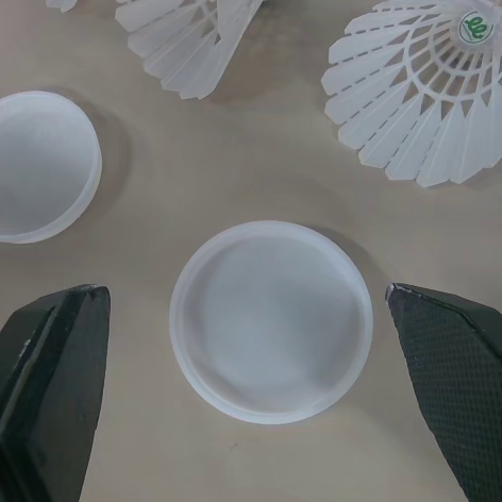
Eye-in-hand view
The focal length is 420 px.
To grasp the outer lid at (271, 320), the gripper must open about 7 cm.
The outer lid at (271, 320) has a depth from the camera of 14 cm.
